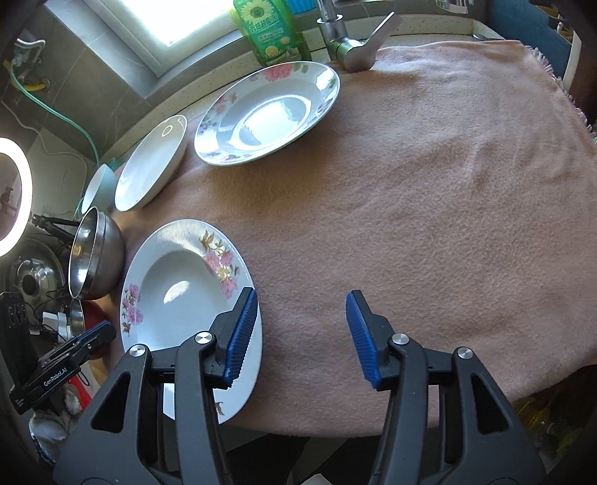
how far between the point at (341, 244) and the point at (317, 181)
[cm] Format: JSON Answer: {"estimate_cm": 6.2}
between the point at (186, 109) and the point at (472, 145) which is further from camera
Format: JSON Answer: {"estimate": "point at (186, 109)"}
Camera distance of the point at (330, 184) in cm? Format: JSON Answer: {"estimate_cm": 19.6}
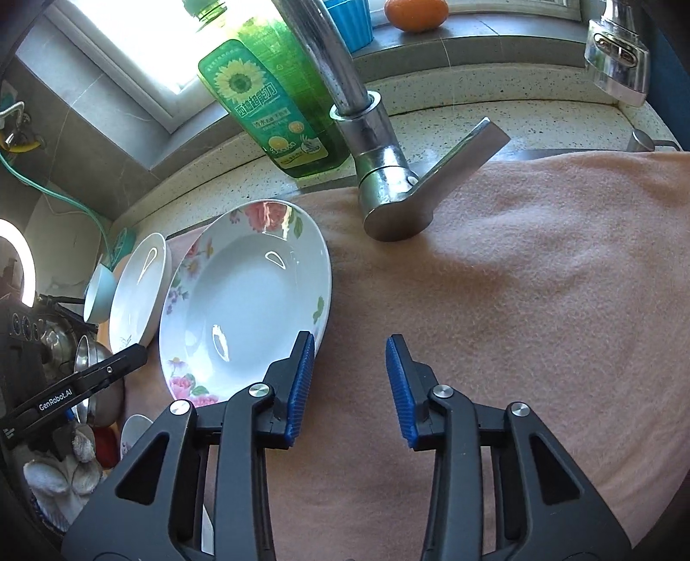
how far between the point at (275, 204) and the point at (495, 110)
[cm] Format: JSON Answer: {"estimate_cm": 26.2}
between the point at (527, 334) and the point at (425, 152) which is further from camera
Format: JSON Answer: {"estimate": "point at (425, 152)"}
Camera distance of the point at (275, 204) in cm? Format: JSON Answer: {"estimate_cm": 19.5}
